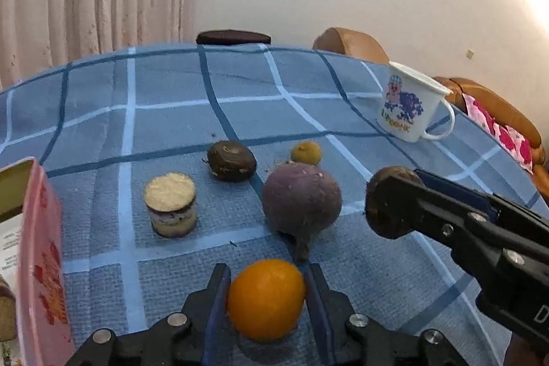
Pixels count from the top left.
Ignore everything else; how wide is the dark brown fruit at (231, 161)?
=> Around 3.8 cm, I'd say.
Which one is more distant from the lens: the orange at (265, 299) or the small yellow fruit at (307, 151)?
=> My answer is the small yellow fruit.
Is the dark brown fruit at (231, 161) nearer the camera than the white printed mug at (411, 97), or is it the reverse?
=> The dark brown fruit, by the look of it.
